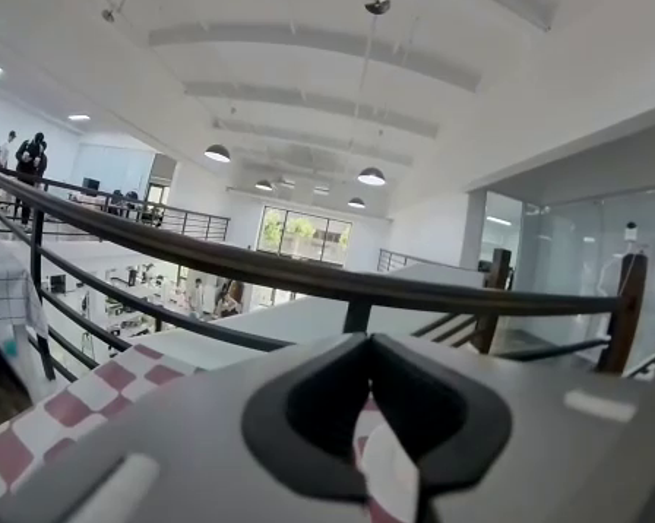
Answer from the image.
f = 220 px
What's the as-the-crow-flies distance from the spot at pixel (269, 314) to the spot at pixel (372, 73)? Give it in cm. 341.6 centimetres
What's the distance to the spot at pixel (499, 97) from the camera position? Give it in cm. 167.7 centimetres
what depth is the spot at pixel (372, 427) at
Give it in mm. 393 millimetres
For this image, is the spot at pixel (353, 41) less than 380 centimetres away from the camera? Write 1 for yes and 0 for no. 1
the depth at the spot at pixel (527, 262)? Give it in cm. 295.5 centimetres
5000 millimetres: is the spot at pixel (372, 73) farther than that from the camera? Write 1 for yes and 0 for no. 0
